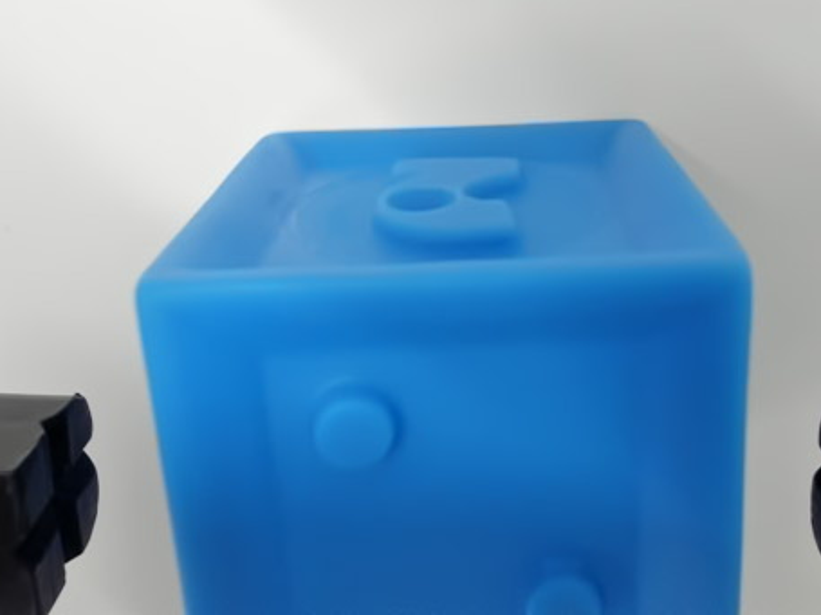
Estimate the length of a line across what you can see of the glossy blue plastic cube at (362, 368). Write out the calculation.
Physical span ~ 5.1 cm
Edge pixels: (148, 368), (746, 368)
Span in the image = 746 - 148 = 598 px
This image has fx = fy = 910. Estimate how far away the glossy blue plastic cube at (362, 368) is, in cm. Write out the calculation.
Depth = focal length * physical span / span in the image = 910 * 5.1 / 598 = 7.8 cm
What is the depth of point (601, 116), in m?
0.126
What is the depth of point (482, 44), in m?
0.123
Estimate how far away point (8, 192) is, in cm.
12.8
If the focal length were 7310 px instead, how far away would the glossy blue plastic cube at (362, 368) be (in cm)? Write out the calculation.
Depth = focal length * physical span / span in the image = 7310 * 5.1 / 598 = 62.3 cm
